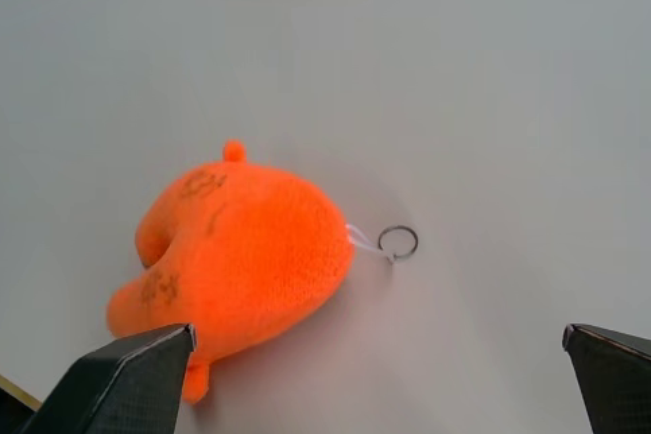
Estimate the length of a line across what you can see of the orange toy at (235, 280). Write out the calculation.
Actual size ≈ 6.9 cm
Opposite edges: (156, 201), (286, 331)
Size in pixels = sqrt((286 - 156)^2 + (331 - 201)^2) = 184 px
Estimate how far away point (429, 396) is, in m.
0.192
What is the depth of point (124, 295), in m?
0.190
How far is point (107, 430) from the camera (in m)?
0.066
